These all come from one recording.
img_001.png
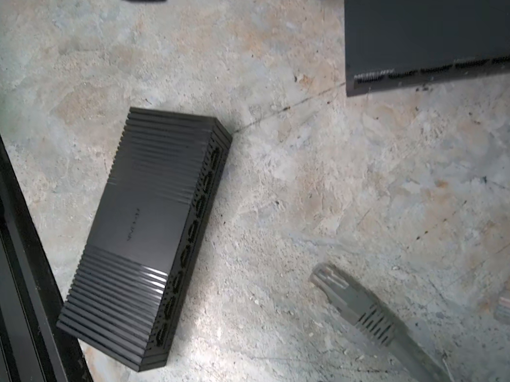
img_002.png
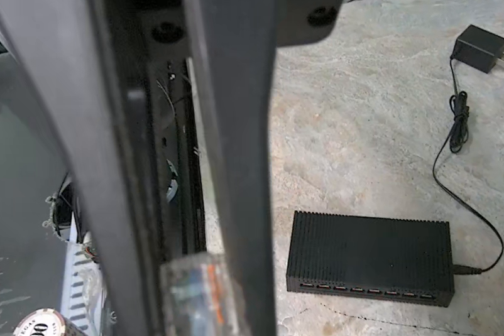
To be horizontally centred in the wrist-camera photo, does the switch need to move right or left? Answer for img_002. left
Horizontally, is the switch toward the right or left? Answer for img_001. left
